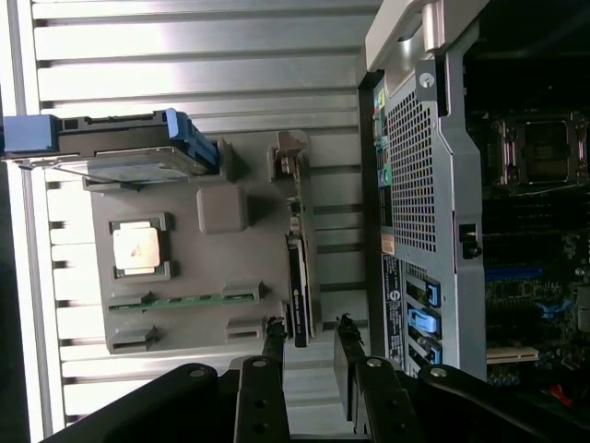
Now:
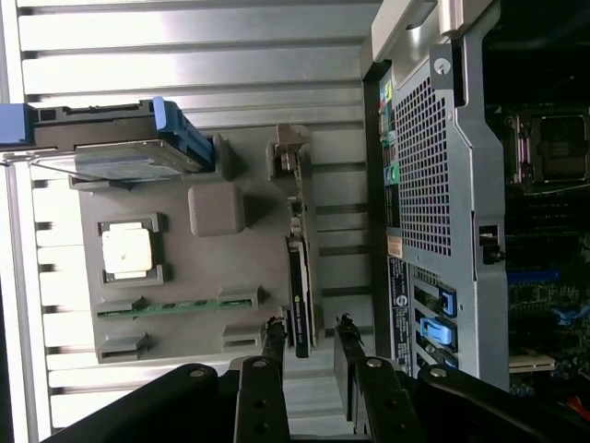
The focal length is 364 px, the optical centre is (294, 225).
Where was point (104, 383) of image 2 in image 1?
[115, 373]
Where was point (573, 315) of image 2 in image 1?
[556, 308]
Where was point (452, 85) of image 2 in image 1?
[435, 97]
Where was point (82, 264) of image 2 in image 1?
[93, 261]
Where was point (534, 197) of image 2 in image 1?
[519, 198]
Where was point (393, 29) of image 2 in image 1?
[385, 42]
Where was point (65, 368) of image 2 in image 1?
[78, 359]
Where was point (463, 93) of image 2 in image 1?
[446, 104]
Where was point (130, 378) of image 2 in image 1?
[139, 369]
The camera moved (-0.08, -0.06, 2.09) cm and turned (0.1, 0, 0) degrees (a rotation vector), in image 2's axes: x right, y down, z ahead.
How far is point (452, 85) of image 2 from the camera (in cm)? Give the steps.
In image 1: (435, 97)
Lens distortion: small
Corrected for the turn = (435, 97) rotated by (-0.1, 0, 0) degrees = (435, 98)
Shift in x = 435 - 452 = -17 px
Pixels from centre = 435 - 294 = 141 px
Depth = (focal length * move right - pixels from centre * move ahead) / shift = (364 * (-0.08) - 141 * 2.09) / (-17) = (-29.12 - 294.69) / (-17) = -323.81 / (-17) = 19.0 cm
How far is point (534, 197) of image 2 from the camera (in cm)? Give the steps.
In image 1: (519, 198)
Lens distortion: small
Corrected for the turn = (519, 198) rotated by (-0.1, 0, 0) degrees = (519, 199)
Shift in x = 519 - 534 = -15 px
Pixels from centre = 519 - 294 = 225 px
Depth = (focal length * move right - pixels from centre * move ahead) / shift = (364 * (-0.08) - 225 * 2.09) / (-15) = (-29.12 - 470.25) / (-15) = -499.37 / (-15) = 33.3 cm
